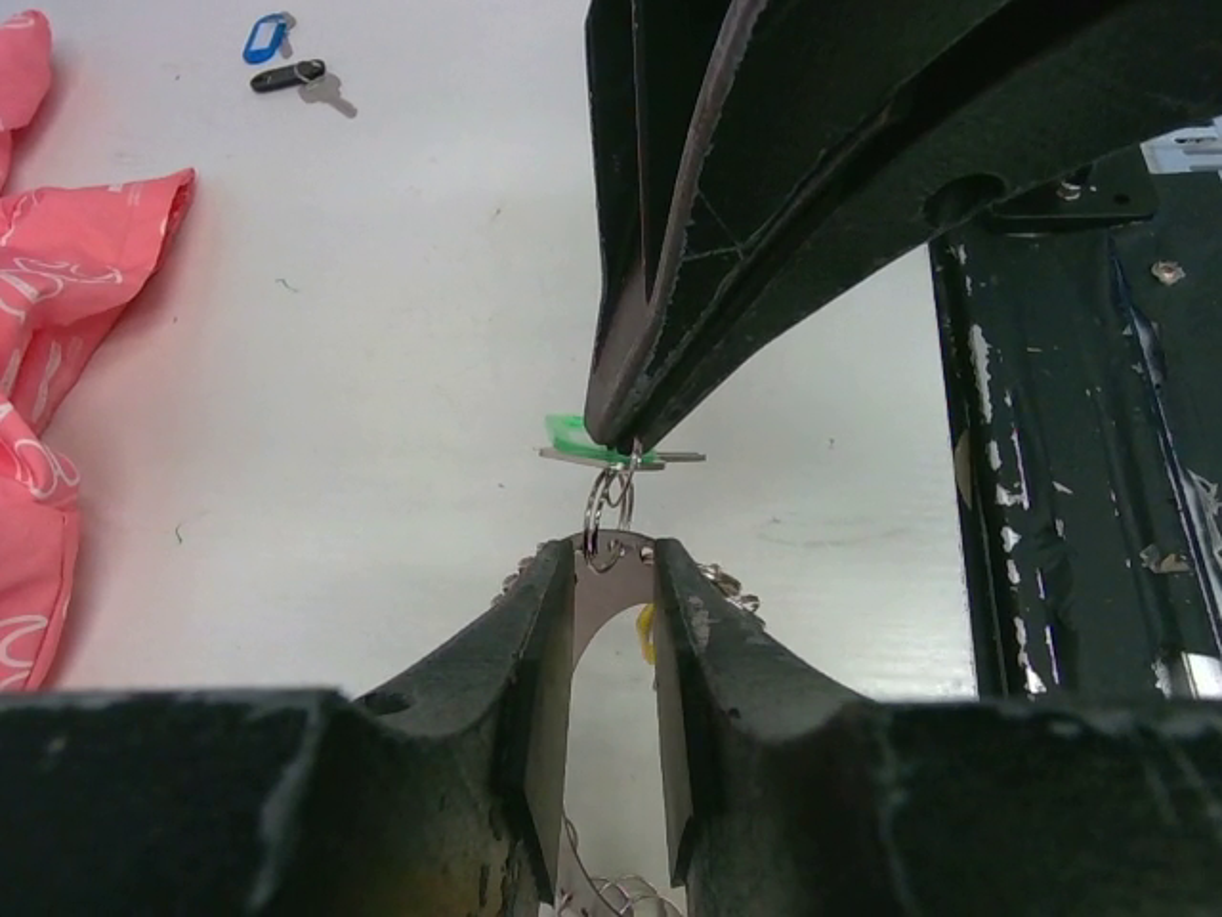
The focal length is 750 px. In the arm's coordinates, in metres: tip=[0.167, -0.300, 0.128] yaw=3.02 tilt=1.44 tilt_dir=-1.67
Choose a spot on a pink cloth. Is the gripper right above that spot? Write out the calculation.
Pink cloth: pixel (83, 249)
Spot straight below the gripper: (614, 562)
Offset right in the picture ~ -0.272 m
Offset up in the picture ~ 0.211 m
Picture right, in the arm's axes = (cos(yaw), sin(yaw)) = (cos(3.02), sin(3.02)) = (-0.993, 0.121)
Picture up, in the arm's axes = (-sin(yaw), cos(yaw)) = (-0.121, -0.993)
Move = offset right * picture right + offset up * picture up = -0.272 * (-0.993, 0.121) + 0.211 * (-0.121, -0.993) = (0.245, -0.242) m
New position = tip + move = (0.167, -0.300) + (0.245, -0.242) = (0.412, -0.542) m
Length of the move = sqrt(0.245**2 + (-0.242)**2) = 0.344 m
Lined up (within 0.02 m)? 0.344 >= 0.02, so no
